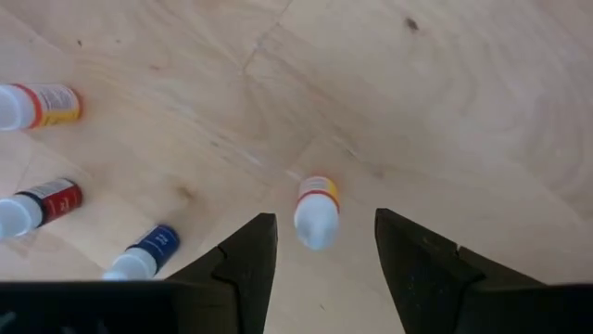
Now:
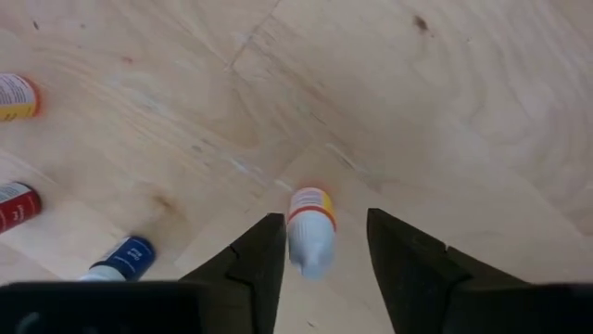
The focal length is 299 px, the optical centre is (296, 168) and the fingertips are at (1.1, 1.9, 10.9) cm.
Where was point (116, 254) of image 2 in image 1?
[146, 239]
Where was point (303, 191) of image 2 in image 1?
[310, 179]
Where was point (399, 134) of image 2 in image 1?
[398, 126]
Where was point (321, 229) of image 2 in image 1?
[326, 210]
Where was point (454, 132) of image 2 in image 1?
[449, 123]
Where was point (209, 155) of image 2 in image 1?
[226, 149]
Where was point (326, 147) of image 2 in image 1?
[332, 140]
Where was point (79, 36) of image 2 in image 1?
[115, 50]
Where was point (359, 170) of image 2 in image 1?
[362, 159]
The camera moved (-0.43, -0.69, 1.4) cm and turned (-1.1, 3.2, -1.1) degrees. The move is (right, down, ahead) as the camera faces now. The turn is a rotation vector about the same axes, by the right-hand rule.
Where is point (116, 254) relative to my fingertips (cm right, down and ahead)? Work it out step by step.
Same point in image 1: (146, 239)
Lens distortion: small
Corrected for the turn = (146, 239) rotated by (1.1, -3.2, 1.1) degrees = (124, 232)
Parallax in y = 232 − 254 = -22 px
Pixels from centre = 232 − 168 = 64 px
Depth = (focal length × move down − pixels from centre × move ahead) / parallax = (299 × (-0.69) − 64 × 1.4) / (-22) = (-206.31 − 89.6) / (-22) = -295.91 / (-22) = 13.5 cm
Right of the camera = (x − centre x) × depth / focal length = (116 − 296) × 13.5 / 299 = -8.1 cm
Down from the camera = (y − centre y) × depth / focal length = (254 − 168) × 13.5 / 299 = 3.9 cm
Offset = (right, down, depth) − fingertips = (-8.1, 3.9, 13.5) − (1.1, 1.9, 10.9) = (-9.2, 2.0, 2.6) cm
Between the fingers? no
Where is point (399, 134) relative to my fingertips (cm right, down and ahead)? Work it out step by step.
Same point in image 1: (398, 126)
Lens distortion: small
Corrected for the turn = (398, 126) rotated by (1.1, -3.2, 1.1) degrees = (381, 123)
Parallax in x = 381 − 399 = -18 px
Pixels from centre = 381 − 296 = 85 px
Depth = (focal length × move right − pixels from centre × move ahead) / parallax = (299 × (-0.43) − 85 × 1.4) / (-18) = (-128.57 − 119) / (-18) = -247.57 / (-18) = 13.8 cm
Right of the camera = (x − centre x) × depth / focal length = (399 − 296) × 13.8 / 299 = 4.8 cm
Down from the camera = (y − centre y) × depth / focal length = (134 − 168) × 13.8 / 299 = -1.6 cm
Offset = (right, down, depth) − fingertips = (4.8, -1.6, 13.8) − (1.1, 1.9, 10.9) = (3.7, -3.5, 2.9) cm
Between the fingers? no
